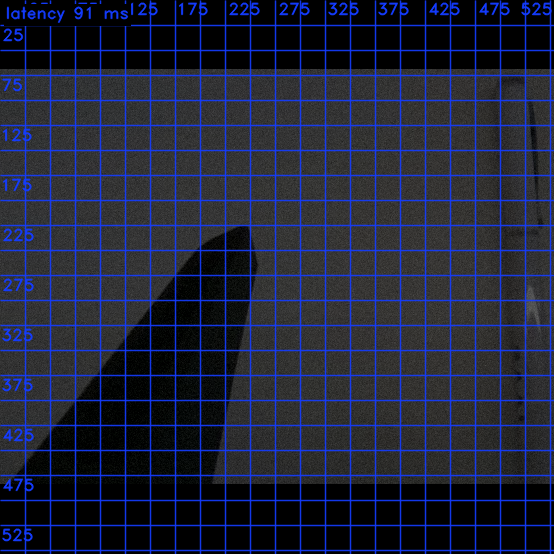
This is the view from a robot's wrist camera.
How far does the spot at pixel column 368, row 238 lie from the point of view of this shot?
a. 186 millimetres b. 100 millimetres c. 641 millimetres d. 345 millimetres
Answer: a.
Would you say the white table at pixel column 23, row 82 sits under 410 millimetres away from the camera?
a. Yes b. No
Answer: a.
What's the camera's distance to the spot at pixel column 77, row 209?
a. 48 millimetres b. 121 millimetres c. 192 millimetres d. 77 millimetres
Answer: c.
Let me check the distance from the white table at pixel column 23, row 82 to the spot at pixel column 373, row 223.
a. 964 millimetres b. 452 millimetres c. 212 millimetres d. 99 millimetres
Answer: d.
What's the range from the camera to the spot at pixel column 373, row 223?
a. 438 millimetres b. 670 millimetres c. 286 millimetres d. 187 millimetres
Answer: d.
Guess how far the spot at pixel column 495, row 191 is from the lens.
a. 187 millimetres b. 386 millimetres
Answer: a.
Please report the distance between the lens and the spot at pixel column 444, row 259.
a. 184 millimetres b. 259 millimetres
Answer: a.
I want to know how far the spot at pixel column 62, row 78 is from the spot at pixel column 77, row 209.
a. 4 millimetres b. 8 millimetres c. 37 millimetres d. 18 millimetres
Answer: c.
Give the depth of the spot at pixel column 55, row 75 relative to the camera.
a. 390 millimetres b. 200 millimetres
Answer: b.
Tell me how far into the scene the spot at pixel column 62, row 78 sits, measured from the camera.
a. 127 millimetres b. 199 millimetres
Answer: b.
